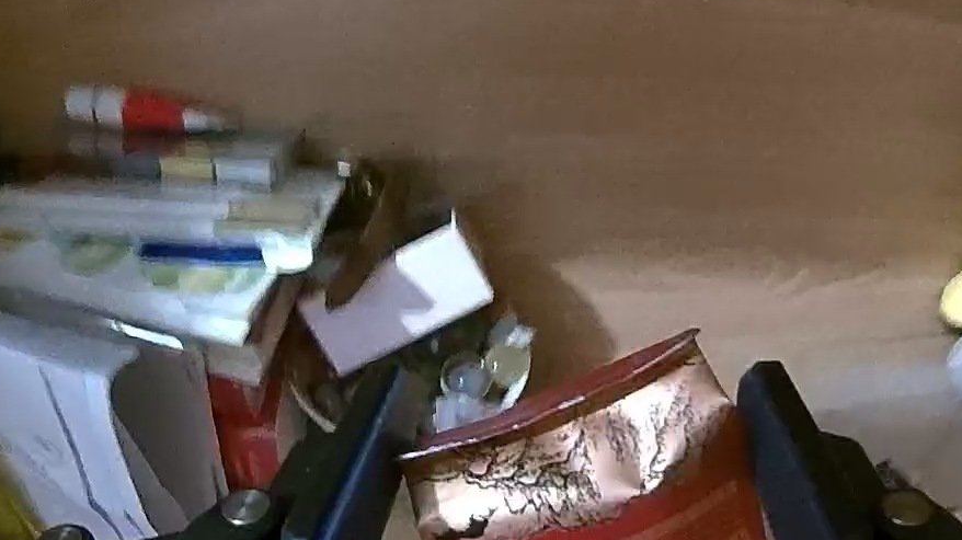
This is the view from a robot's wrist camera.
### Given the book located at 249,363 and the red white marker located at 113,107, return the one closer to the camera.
Going with the book.

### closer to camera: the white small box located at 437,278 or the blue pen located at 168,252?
the blue pen

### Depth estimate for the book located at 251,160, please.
Approximately 0.247 metres.

